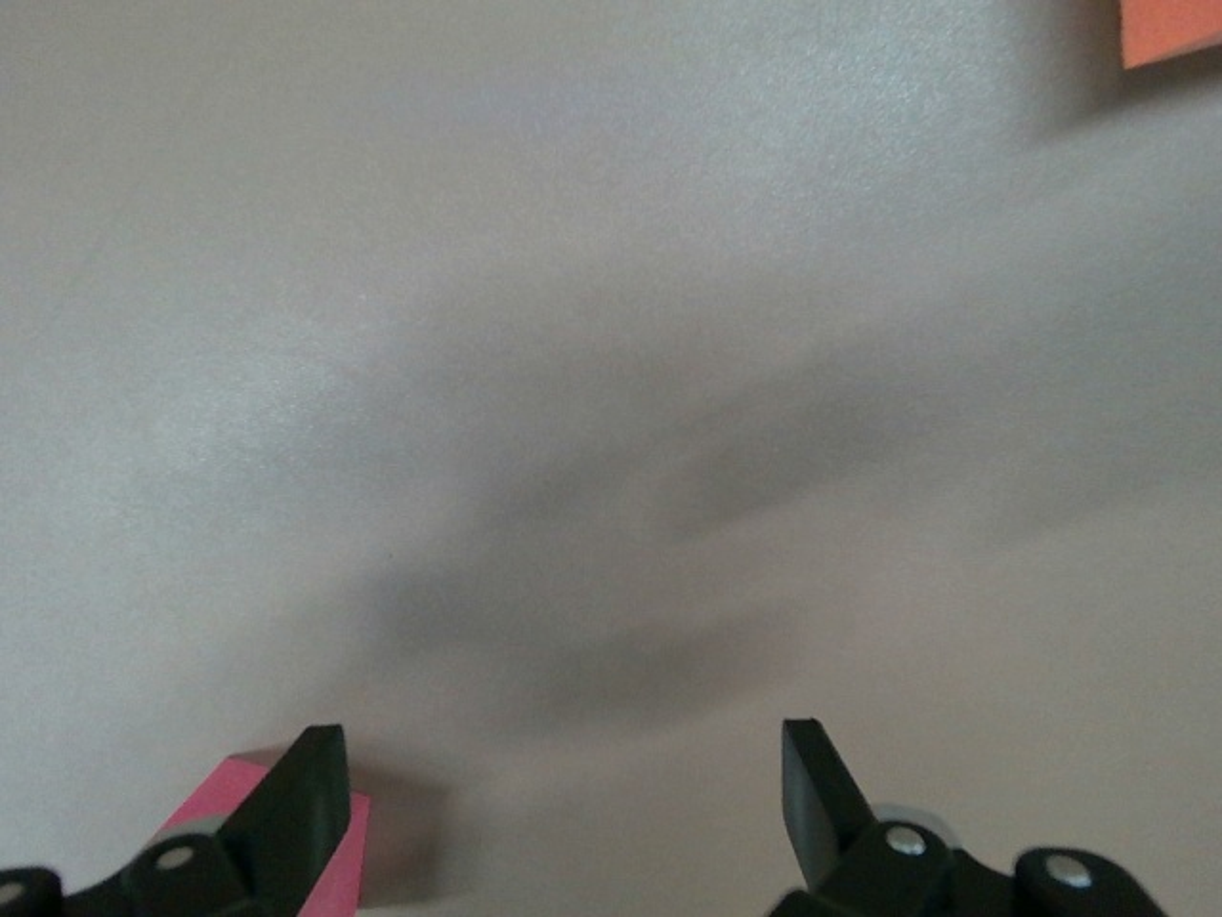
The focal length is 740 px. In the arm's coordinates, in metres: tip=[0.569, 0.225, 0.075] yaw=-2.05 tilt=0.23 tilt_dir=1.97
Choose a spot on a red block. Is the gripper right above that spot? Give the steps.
Red block: pixel (340, 879)
Spot straight below the gripper: (617, 572)
Offset right in the image ≈ -0.098 m
Offset up in the image ≈ -0.116 m
Image right, in the arm's axes = (cos(yaw), sin(yaw)) = (cos(-2.05), sin(-2.05)) = (-0.461, -0.887)
Image up, in the arm's axes = (-sin(yaw), cos(yaw)) = (0.887, -0.461)
Move = offset right × image right + offset up × image up = -0.098 × (-0.461, -0.887) + (-0.116) × (0.887, -0.461) = (-0.058, 0.140) m
Goal = tip + move = (0.569, 0.225) + (-0.058, 0.140) = (0.511, 0.365) m
Distance to move = √((-0.058)² + 0.140²) = 0.152 m
Lined up (within 0.02 m)? 0.152 ≥ 0.02, so no
